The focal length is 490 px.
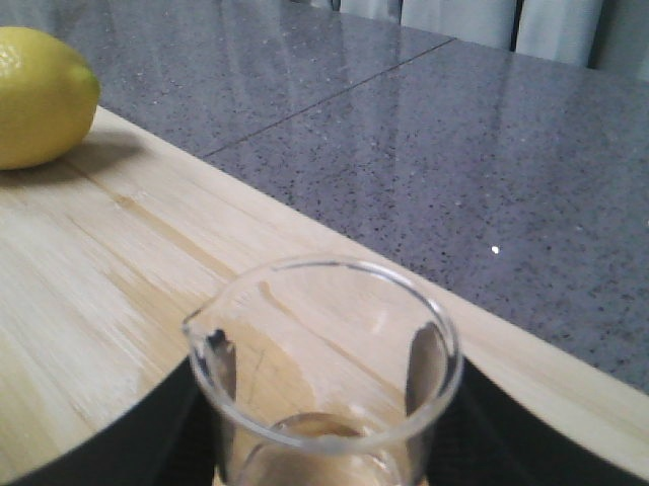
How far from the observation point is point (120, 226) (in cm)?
22.4

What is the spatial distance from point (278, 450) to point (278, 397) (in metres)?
0.046

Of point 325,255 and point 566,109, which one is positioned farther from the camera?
point 566,109

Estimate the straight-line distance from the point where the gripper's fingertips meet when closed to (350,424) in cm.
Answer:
1.9

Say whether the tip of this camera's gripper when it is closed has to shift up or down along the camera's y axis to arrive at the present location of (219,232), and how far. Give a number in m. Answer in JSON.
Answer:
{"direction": "up", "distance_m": 0.032}

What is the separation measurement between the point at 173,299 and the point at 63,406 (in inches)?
1.97

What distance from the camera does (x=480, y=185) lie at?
278 mm

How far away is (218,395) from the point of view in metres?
0.085

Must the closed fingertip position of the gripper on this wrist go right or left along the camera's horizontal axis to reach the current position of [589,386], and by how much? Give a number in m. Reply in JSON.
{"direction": "right", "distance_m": 0.078}

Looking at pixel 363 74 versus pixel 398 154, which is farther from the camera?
pixel 363 74

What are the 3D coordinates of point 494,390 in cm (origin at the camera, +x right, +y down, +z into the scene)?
(2.9, 2.8, 8.7)

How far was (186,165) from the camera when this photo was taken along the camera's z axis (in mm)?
264

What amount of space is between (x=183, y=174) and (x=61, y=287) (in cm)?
8.6

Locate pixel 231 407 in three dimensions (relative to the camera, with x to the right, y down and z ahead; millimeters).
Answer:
(-16, 29, 81)

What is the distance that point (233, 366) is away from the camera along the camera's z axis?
108 mm

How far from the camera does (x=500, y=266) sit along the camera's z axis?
0.223m

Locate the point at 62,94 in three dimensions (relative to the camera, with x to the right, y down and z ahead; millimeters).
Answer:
(-125, -65, 236)

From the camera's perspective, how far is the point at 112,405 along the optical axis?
150 mm

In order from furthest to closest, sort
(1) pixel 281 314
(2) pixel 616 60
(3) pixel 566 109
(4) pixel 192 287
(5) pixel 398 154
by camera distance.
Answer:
(2) pixel 616 60 > (3) pixel 566 109 > (5) pixel 398 154 > (4) pixel 192 287 > (1) pixel 281 314

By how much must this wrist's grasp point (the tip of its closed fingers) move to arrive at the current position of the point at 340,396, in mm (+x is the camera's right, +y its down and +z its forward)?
(2, 9, 8)

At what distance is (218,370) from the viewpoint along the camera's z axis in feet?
0.320

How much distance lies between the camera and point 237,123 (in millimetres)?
345

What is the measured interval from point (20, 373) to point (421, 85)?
0.333 metres

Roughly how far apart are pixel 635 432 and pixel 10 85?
10.63 inches

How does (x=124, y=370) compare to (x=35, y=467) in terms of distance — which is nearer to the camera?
(x=35, y=467)

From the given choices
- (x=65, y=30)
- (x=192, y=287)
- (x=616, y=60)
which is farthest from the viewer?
(x=65, y=30)

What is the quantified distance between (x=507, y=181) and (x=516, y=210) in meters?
0.028
